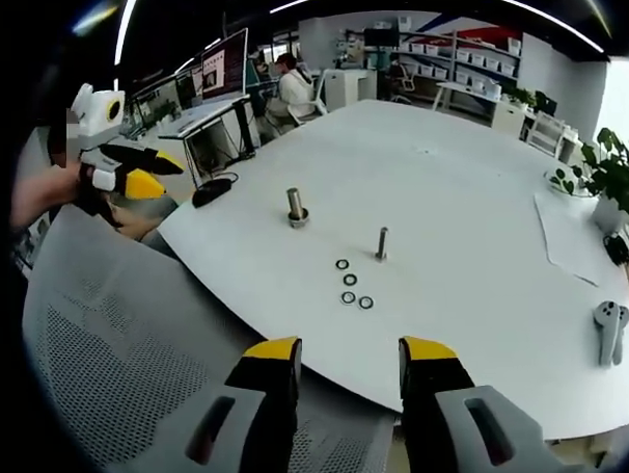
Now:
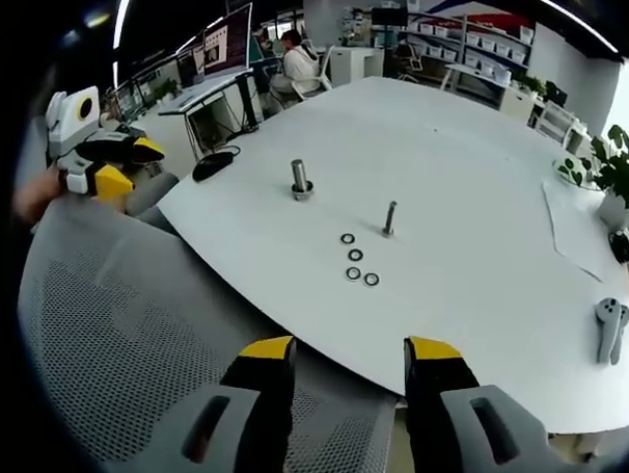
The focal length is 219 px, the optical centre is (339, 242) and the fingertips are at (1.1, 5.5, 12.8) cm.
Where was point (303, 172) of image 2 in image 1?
[299, 199]
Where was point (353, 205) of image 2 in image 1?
[347, 231]
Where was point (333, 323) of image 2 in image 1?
[329, 345]
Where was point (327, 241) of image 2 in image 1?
[322, 267]
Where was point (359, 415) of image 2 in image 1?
[357, 431]
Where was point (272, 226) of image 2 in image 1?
[269, 252]
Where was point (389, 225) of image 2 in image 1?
[382, 249]
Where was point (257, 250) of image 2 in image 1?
[255, 275]
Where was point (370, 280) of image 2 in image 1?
[365, 303]
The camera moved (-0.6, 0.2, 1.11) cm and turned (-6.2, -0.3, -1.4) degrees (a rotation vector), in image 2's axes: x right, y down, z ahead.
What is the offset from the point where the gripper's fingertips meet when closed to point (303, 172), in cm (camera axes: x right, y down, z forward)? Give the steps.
Same point in image 1: (299, 199)
Lens distortion: small
With the camera's turn undone = (299, 199) rotated by (6.2, 0.3, 1.4) degrees = (300, 173)
Shift in x = 300 - 303 = -3 px, too small to triangulate
Estimated depth ~ 32.6 cm
Right of the camera ~ -5.6 cm
Down from the camera ~ -11.0 cm
From the fingertips = (right, down, depth) - fingertips = (-5.6, -11.0, 32.6) - (1.1, 5.5, 12.8) = (-6.7, -16.5, 19.8) cm
Between the fingers? no
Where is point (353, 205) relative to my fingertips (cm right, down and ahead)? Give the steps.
Same point in image 1: (347, 231)
Lens distortion: small
With the camera's turn undone = (347, 231) rotated by (6.2, 0.3, 1.4) degrees = (349, 207)
Shift in x = 349 - 353 = -4 px, too small to triangulate
Estimated depth ~ 34.5 cm
Right of the camera ~ 2.2 cm
Down from the camera ~ -6.0 cm
From the fingertips = (right, down, depth) - fingertips = (2.2, -6.0, 34.5) - (1.1, 5.5, 12.8) = (1.1, -11.5, 21.7) cm
Between the fingers? no
